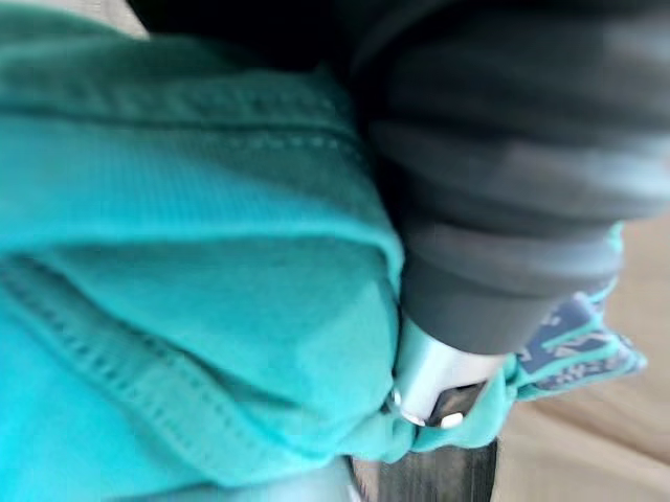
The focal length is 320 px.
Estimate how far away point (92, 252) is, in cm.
6.1
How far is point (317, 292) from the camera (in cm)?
6.8
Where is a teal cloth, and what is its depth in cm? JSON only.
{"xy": [201, 250], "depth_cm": 6.4}
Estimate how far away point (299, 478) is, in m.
0.083
